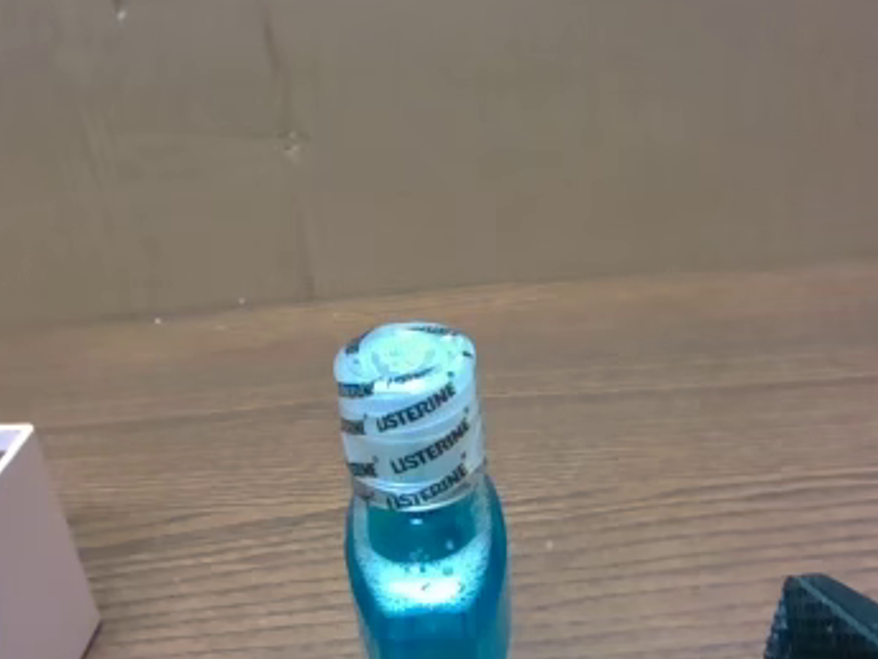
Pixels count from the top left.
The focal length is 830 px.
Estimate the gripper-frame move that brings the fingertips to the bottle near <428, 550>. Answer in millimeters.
13 mm right; 47 mm down; 68 mm forward
